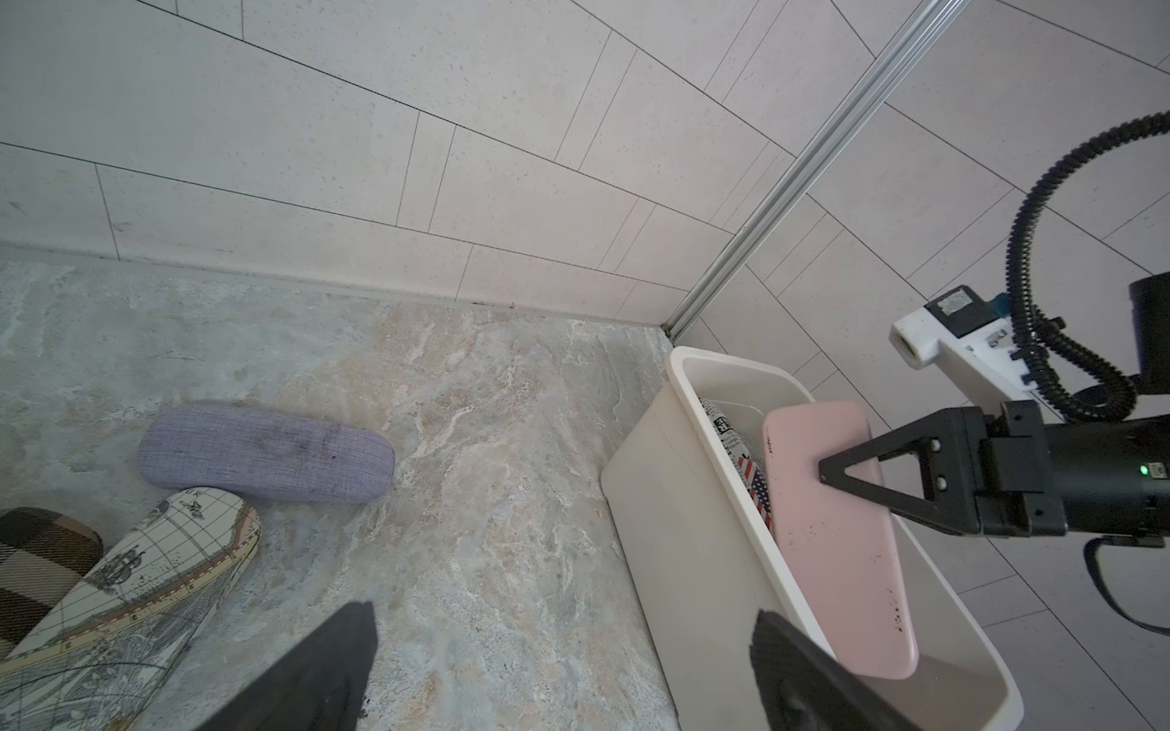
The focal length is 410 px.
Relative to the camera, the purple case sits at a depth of thirty centimetres.
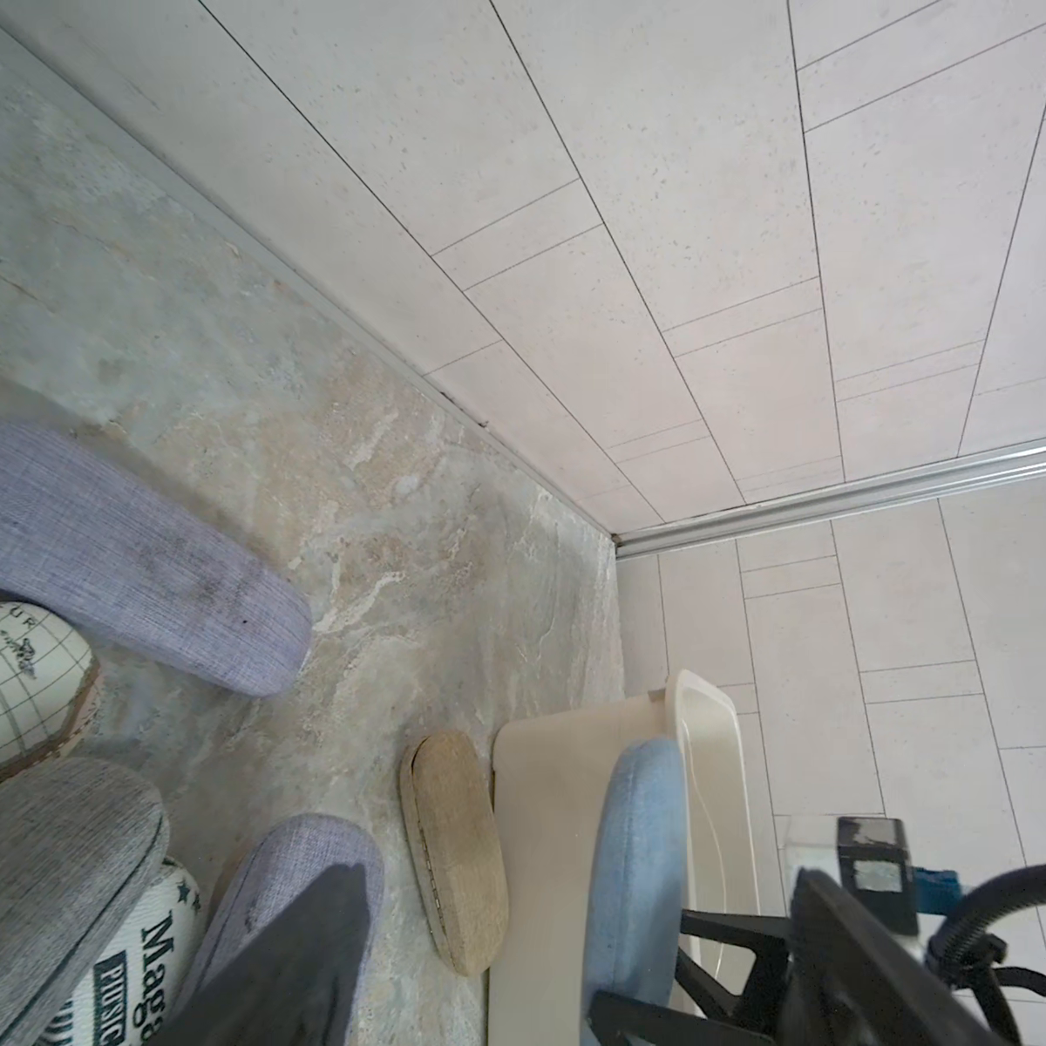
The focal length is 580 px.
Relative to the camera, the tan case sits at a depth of thirty-eight centimetres.
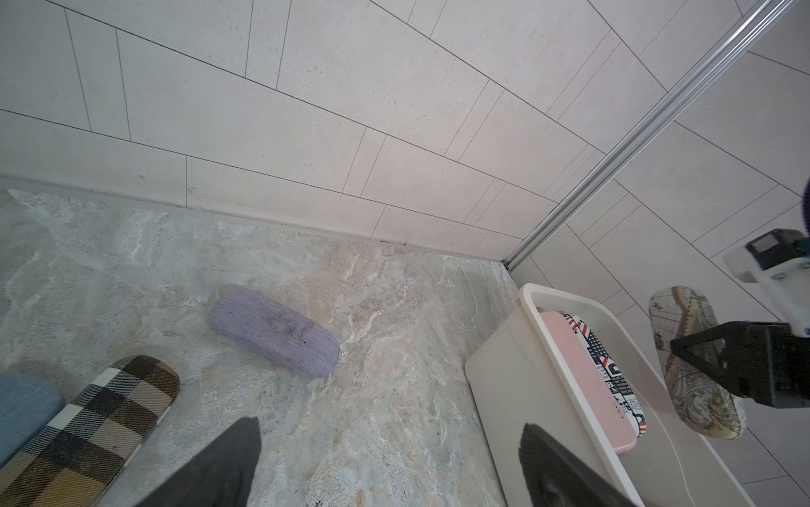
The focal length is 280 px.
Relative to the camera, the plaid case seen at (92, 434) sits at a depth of twenty-two centimetres.
